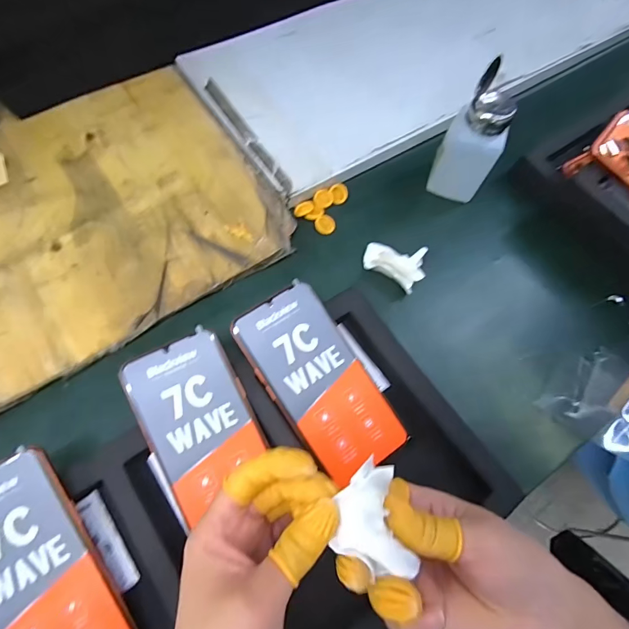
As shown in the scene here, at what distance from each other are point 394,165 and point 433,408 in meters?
0.27

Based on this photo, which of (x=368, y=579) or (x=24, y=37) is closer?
(x=368, y=579)

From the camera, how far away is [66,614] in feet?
0.82

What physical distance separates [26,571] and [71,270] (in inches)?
9.55

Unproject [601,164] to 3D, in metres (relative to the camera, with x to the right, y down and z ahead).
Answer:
(0.281, -0.148, 0.374)

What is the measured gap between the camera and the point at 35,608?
0.25 m

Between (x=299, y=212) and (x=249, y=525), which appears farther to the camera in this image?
(x=299, y=212)

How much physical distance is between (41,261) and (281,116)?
30.0 centimetres

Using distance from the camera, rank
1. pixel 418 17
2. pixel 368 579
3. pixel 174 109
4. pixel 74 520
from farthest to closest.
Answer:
pixel 418 17 → pixel 174 109 → pixel 74 520 → pixel 368 579

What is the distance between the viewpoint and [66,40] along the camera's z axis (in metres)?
0.37

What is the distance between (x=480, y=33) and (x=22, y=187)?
600mm

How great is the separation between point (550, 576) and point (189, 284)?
33.7cm

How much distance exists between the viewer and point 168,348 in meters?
0.29

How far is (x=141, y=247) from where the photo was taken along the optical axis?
14.69 inches

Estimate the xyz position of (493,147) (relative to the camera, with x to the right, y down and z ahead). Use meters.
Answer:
(0.170, -0.159, 0.362)

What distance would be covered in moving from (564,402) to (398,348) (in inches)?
6.98

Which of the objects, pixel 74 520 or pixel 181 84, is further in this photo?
pixel 181 84

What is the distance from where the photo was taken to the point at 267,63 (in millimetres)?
488

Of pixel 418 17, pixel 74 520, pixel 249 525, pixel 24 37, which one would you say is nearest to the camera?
pixel 249 525

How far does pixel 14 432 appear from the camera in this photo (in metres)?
0.31

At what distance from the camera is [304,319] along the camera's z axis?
1.050 feet

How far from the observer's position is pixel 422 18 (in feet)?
1.72

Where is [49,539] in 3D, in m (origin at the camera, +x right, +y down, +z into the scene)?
(-0.178, 0.151, 0.256)
